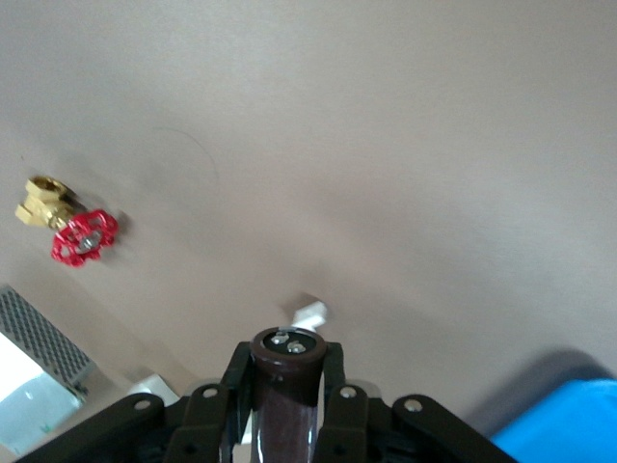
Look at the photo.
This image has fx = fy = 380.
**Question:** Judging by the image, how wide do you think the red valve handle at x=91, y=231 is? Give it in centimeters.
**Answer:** 5.0 cm

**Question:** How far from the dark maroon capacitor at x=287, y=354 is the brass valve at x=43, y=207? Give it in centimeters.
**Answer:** 25.7 cm

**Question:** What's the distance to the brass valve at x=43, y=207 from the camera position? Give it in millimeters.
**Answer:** 287 mm

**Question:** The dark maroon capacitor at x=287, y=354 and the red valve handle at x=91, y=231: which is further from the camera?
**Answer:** The red valve handle

